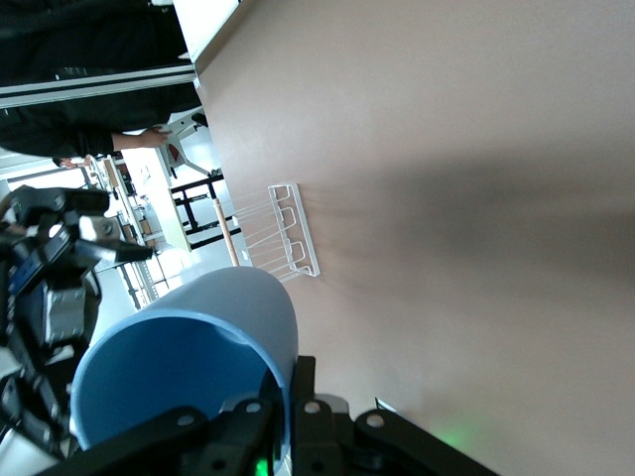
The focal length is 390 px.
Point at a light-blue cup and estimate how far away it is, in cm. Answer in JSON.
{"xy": [199, 349], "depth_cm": 20.3}
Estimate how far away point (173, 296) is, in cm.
13.8
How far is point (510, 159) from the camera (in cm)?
43.5
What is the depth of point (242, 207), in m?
1.245
